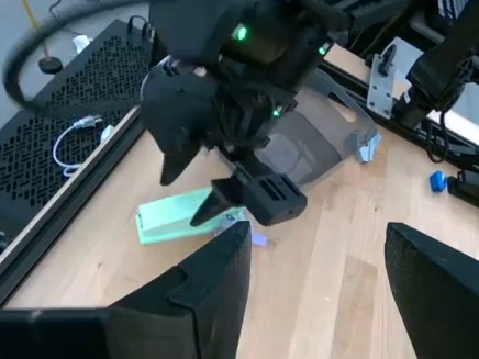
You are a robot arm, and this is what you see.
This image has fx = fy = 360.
- how much to nudge the hand left or right for the pale green block
- left by 130 mm
- Still short of the pale green block after the jaws advance 90 mm straight ahead? (Y/N)
- Y
